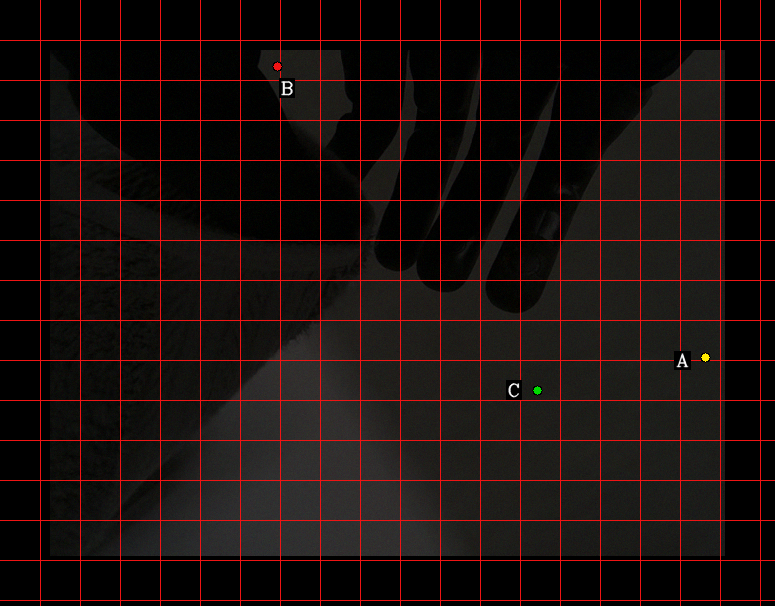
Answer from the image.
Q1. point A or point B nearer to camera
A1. point A

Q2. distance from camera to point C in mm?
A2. 542

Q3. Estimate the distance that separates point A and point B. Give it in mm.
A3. 691

